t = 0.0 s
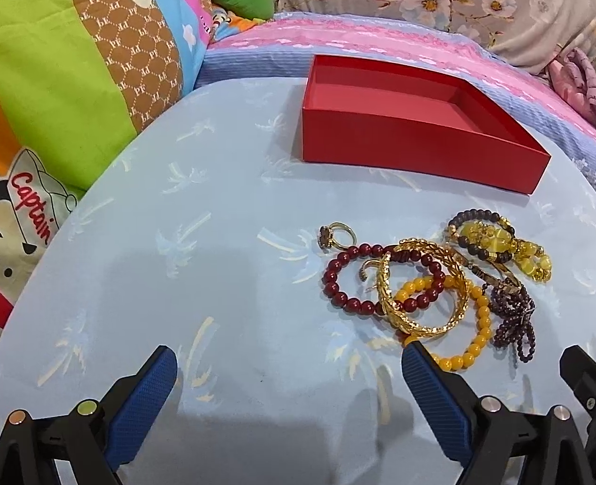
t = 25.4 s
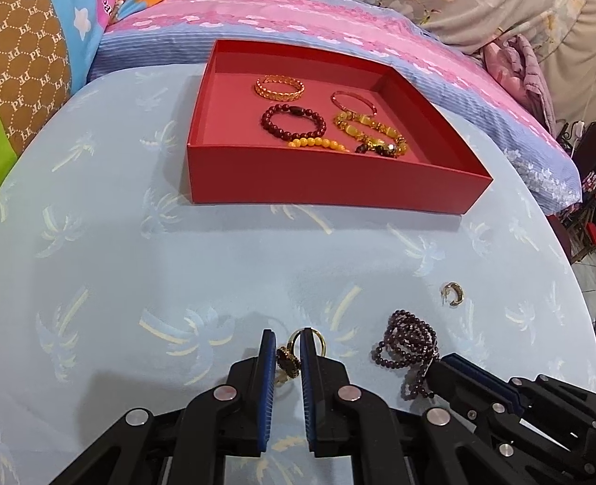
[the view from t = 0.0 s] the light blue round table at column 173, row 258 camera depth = 17.1 cm.
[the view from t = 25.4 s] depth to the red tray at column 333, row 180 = 18.7 cm.
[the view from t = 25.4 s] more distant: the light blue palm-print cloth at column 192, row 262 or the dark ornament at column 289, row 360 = The light blue palm-print cloth.
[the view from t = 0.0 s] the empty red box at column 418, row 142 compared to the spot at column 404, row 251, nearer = The spot at column 404, row 251.
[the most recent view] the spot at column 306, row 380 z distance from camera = 8.7 cm.
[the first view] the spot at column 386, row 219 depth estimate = 19.5 cm.
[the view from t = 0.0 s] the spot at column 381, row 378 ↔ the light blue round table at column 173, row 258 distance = 14.0 cm.
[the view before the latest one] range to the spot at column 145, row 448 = 9.6 cm.
